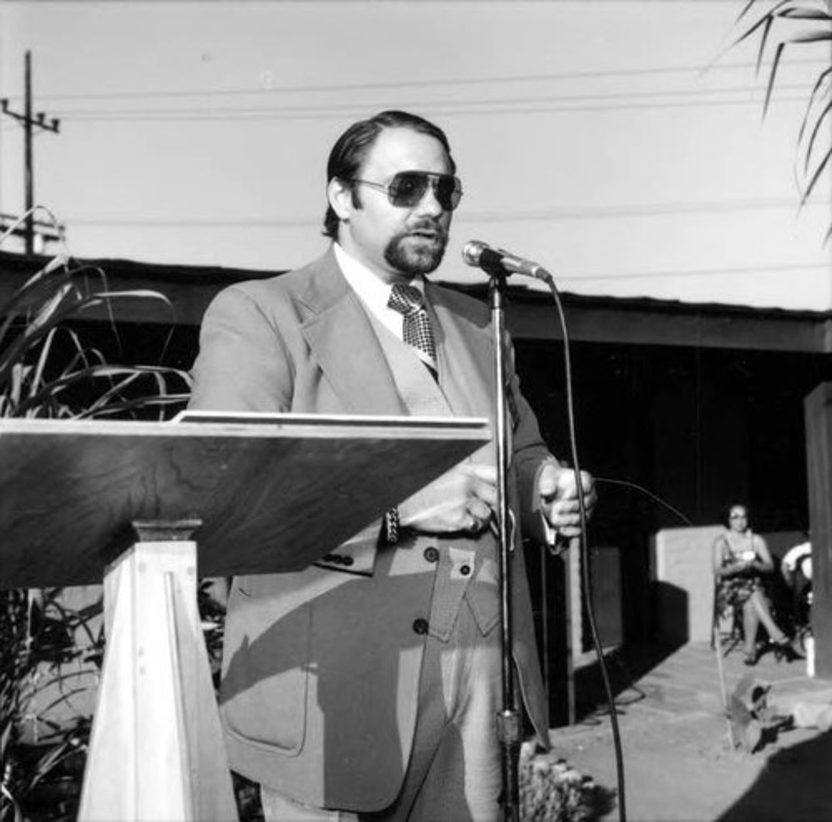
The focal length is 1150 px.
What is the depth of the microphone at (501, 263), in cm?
210.7
